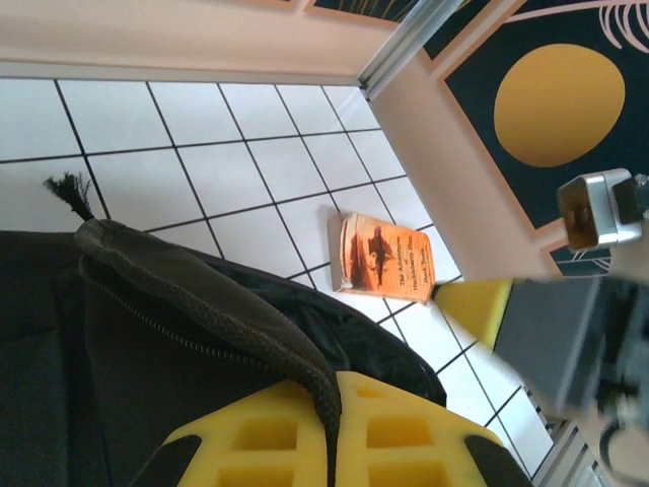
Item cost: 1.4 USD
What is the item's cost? 1.4 USD
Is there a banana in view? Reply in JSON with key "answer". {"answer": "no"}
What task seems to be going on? handling a black zippered bag
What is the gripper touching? black zippered fabric
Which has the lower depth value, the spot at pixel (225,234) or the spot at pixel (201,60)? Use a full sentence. The nearer to the camera, of the spot at pixel (225,234) and the spot at pixel (201,60), is the spot at pixel (225,234).
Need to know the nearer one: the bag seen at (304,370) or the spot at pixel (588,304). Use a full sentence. Looking at the bag seen at (304,370) and the spot at pixel (588,304), the camera sits closer to the bag seen at (304,370).
